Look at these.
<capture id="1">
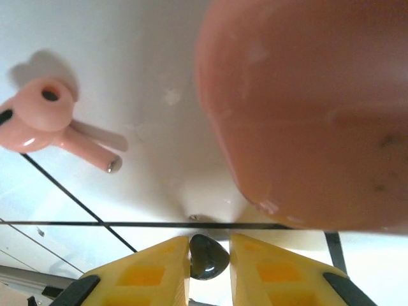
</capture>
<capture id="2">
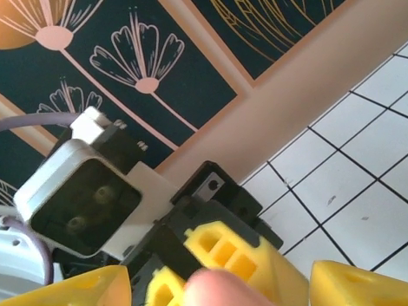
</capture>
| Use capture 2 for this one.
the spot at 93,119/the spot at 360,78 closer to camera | spot at 93,119 |
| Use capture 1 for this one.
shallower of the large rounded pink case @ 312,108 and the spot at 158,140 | large rounded pink case @ 312,108 |
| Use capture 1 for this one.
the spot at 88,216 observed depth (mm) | 121 |
